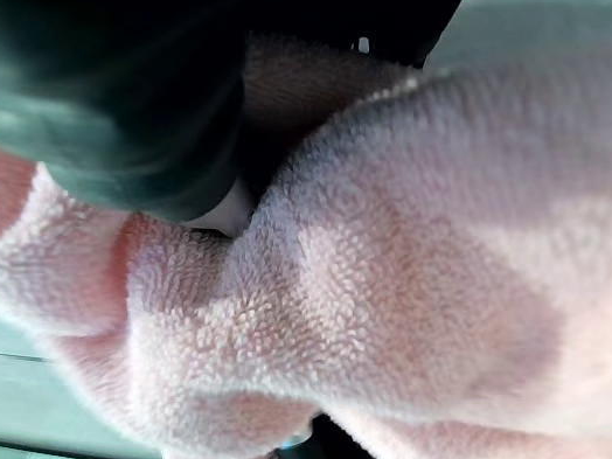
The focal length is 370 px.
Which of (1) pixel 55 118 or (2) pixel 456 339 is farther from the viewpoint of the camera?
(2) pixel 456 339

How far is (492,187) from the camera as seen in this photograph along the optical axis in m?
0.087

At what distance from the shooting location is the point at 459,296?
0.087 meters

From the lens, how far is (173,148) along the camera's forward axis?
7.2 centimetres

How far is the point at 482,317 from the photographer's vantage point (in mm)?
89

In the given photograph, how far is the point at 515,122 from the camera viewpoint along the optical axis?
8.6 cm

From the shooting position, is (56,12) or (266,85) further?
(266,85)

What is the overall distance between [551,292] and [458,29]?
0.092m

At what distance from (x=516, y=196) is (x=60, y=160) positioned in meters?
0.099

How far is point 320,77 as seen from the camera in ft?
0.277

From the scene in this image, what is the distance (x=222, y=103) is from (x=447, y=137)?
4.9 cm

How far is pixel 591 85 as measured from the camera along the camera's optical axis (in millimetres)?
87

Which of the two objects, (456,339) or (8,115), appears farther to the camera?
(456,339)

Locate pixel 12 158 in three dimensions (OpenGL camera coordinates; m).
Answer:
(-0.059, 0.014, -0.071)

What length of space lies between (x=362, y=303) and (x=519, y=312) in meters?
0.044

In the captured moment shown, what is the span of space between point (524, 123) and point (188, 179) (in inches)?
2.98

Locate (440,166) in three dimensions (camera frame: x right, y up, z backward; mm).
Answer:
(30, 14, -83)

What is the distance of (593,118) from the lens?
0.087 metres

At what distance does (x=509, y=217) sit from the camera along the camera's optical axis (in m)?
0.090

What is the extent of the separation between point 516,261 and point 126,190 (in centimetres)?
9.1

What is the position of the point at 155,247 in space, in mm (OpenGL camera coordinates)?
(-32, -4, -77)
